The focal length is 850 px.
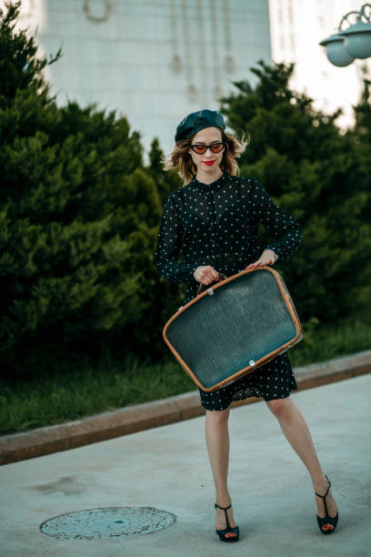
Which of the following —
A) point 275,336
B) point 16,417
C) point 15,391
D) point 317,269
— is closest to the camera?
point 275,336

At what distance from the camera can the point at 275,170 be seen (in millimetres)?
9727

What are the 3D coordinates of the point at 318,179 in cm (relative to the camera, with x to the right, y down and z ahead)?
(157, -117, 1002)

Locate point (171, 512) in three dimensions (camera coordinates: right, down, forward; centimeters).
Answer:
(-7, 120, 434)

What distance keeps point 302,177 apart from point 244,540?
644 cm

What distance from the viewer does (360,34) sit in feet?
27.7

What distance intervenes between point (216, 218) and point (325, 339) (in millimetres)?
5453

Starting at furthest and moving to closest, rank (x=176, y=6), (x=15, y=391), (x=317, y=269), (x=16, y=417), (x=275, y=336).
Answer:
1. (x=176, y=6)
2. (x=317, y=269)
3. (x=15, y=391)
4. (x=16, y=417)
5. (x=275, y=336)

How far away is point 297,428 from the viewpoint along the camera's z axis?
377cm

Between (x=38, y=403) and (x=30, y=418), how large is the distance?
0.34 metres

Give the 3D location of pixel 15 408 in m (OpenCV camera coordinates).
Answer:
(-1.23, 0.94, 6.18)

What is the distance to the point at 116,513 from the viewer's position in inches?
172

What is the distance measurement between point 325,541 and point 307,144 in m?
7.09

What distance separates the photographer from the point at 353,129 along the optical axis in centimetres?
1450

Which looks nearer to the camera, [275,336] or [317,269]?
[275,336]

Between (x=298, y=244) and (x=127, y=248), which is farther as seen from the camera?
(x=127, y=248)

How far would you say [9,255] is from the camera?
22.4ft

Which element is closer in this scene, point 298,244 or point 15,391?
point 298,244

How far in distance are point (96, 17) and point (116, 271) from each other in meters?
57.7

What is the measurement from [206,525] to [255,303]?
117cm

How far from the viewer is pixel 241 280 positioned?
3.75 meters

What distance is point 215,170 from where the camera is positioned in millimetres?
3965

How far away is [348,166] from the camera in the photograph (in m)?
10.1
